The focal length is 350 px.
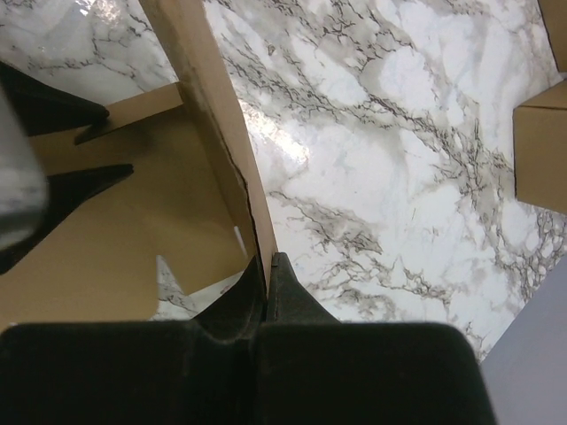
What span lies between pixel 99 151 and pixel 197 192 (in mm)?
64

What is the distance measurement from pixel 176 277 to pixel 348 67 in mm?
203

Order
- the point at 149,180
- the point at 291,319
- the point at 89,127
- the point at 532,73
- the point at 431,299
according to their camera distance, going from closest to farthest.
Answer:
the point at 291,319, the point at 89,127, the point at 149,180, the point at 532,73, the point at 431,299

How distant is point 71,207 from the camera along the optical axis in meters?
0.127

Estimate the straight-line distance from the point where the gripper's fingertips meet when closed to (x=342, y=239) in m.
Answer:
0.173

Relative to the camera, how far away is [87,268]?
0.748 feet

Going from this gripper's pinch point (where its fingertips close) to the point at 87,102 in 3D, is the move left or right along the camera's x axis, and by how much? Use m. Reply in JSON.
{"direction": "left", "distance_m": 0.087}

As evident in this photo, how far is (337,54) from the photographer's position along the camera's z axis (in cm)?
25.1

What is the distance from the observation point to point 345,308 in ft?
1.130

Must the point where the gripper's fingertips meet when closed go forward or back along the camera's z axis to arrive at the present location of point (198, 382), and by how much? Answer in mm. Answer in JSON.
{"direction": "back", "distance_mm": 108}

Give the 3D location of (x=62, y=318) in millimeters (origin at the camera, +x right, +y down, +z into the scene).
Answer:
(-151, 70, 232)

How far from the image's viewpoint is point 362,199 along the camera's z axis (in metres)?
0.306

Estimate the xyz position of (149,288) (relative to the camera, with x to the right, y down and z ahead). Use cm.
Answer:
(-10.0, 5.4, 25.4)

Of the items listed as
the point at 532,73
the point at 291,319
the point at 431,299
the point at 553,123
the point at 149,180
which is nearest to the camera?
the point at 291,319

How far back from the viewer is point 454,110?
1.024ft

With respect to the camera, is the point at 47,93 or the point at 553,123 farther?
the point at 553,123

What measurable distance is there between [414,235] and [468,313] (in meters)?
0.170

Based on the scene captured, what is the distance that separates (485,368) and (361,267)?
327 mm

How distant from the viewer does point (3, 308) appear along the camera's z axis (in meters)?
0.217

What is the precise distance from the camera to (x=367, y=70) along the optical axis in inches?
10.42

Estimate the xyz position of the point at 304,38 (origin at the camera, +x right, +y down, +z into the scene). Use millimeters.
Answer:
(13, -121, 237)

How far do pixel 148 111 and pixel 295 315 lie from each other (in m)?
0.164

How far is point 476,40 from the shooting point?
0.968 ft

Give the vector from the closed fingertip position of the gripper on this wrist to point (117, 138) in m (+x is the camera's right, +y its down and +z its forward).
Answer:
(-0.093, -0.064, 0.055)

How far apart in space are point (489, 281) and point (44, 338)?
1.597 ft

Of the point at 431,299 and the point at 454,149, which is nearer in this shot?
the point at 454,149

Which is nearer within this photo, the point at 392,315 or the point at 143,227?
the point at 143,227
